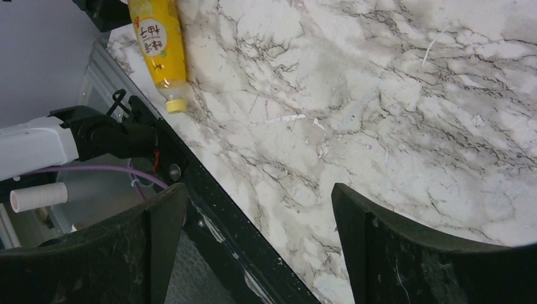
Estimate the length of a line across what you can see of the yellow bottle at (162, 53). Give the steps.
Actual span ≈ 6.0 cm
Opposite edges: (144, 58), (184, 49)
Apparent span = √((184 - 144)² + (58 - 49)²) = 41 px
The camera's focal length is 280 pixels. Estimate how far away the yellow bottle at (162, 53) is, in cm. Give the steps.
Depth = focal length × actual span / apparent span = 280 × 6.0 / 41 = 41.0 cm
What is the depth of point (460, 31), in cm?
24.9
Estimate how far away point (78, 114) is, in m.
0.40
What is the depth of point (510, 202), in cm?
24.1
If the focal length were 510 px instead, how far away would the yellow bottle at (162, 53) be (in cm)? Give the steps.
Depth = focal length × actual span / apparent span = 510 × 6.0 / 41 = 74.6 cm
